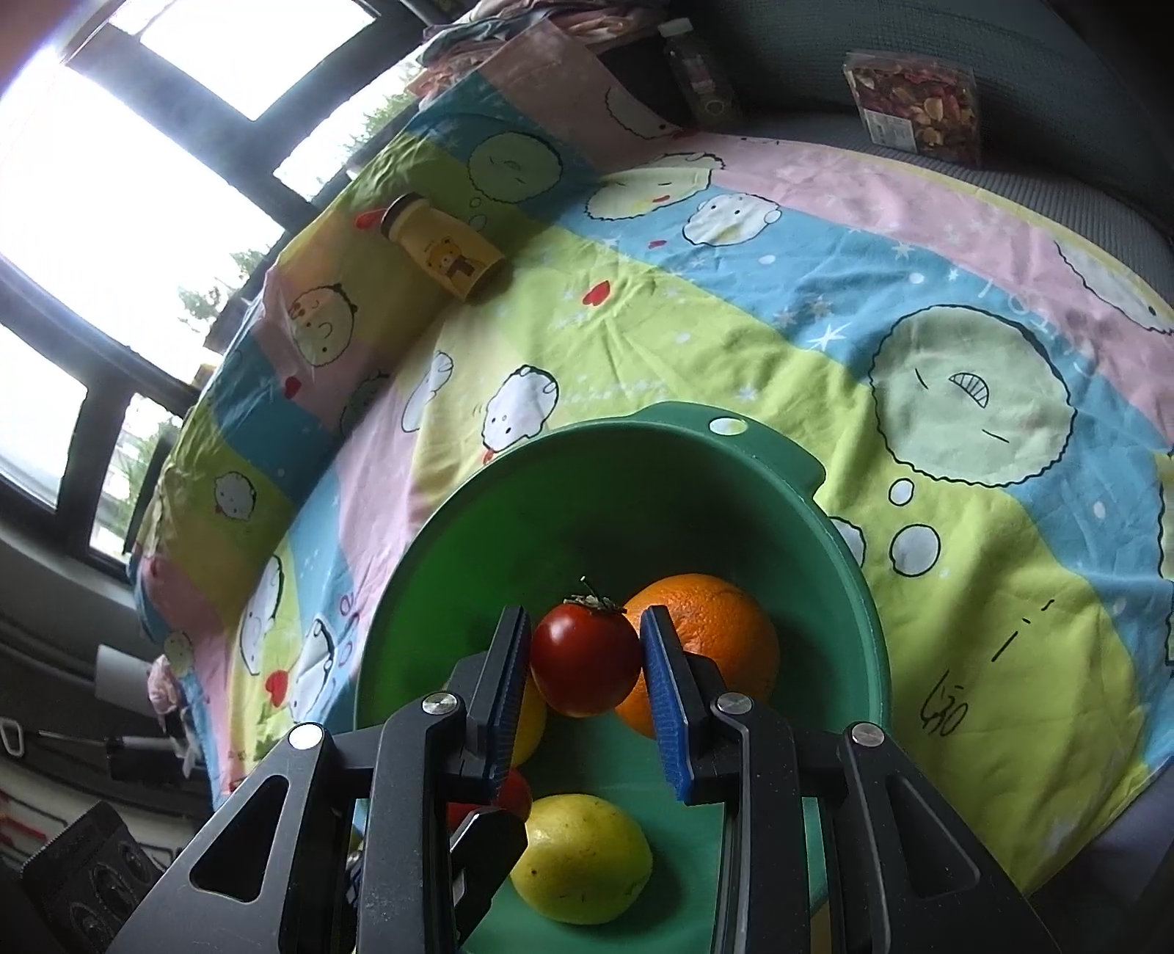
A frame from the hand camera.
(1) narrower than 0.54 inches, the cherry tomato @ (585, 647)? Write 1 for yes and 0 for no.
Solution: 0
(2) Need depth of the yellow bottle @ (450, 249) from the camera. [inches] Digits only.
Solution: 15.4
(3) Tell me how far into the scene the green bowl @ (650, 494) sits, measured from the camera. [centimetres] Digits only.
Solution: 18.3
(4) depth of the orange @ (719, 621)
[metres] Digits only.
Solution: 0.138
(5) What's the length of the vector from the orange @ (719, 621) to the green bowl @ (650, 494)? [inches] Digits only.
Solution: 2.5
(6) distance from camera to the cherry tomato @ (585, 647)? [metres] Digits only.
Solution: 0.113
